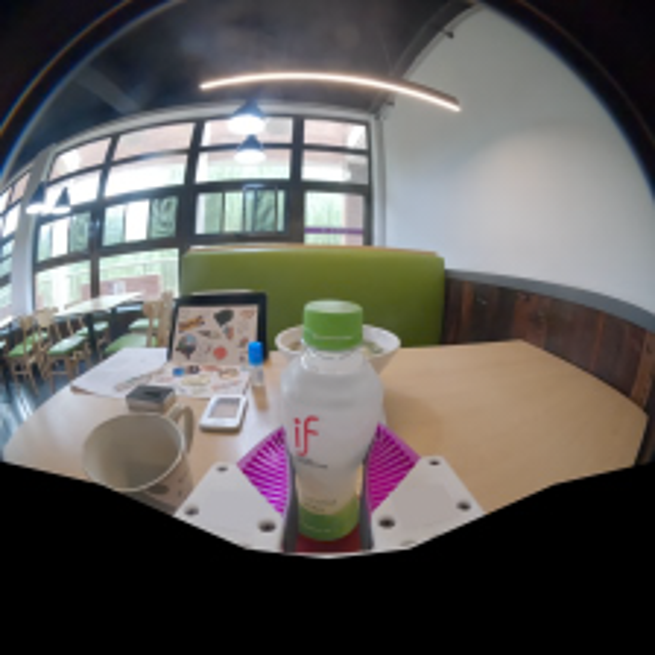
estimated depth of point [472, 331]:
40.8 in
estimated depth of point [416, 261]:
47.1 in
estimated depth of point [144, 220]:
90.6 in
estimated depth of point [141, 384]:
15.8 in
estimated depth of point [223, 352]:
21.9 in
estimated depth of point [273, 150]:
103.5 in
